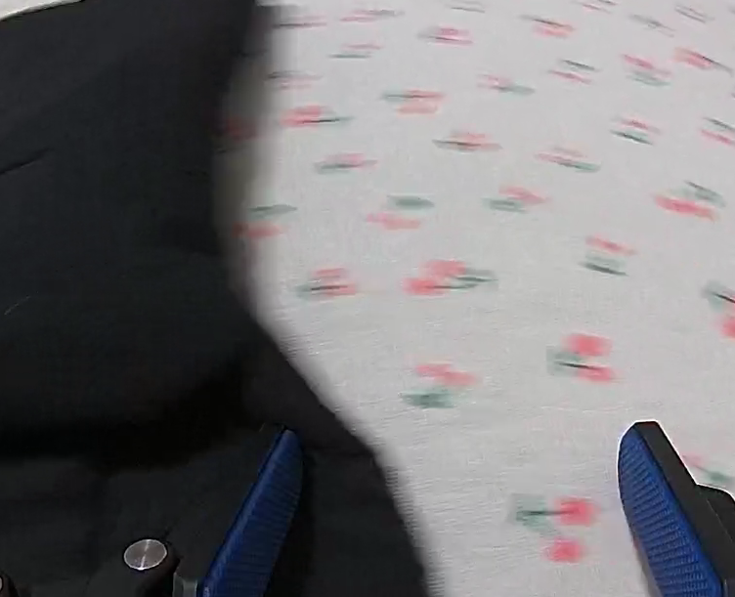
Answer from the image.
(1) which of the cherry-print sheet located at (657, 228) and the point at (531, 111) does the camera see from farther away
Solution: The point at (531, 111)
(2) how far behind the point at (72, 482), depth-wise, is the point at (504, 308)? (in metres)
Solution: 0.032 m
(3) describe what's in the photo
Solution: A gripper with two ridged fingers is over a white fabric with a red and green print, with a large black fabric item on the left.
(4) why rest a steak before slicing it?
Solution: Resting helps the meat hold onto more of its juices when it's cut.
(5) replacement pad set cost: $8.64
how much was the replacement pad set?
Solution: $8.64
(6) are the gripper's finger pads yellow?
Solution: no, they're blue
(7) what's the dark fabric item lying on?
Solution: the white printed cloth
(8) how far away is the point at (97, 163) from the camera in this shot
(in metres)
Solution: 0.154 m
